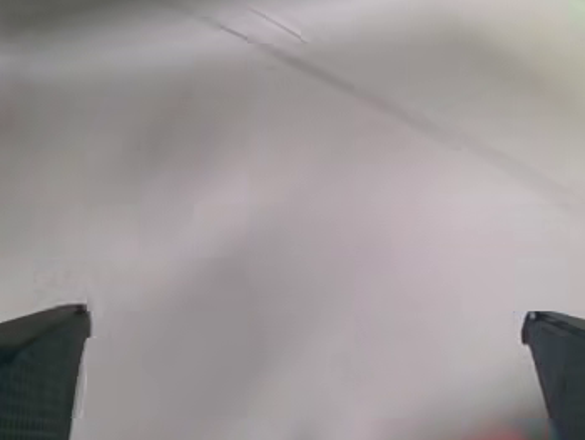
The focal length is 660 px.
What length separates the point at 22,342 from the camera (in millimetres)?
73

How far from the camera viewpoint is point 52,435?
80 millimetres

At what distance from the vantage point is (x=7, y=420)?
6.6 cm

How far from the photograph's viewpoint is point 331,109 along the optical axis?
0.278 m

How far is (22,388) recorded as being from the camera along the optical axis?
7.0cm

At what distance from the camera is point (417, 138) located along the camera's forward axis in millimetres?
273

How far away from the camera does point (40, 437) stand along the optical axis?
0.246 feet
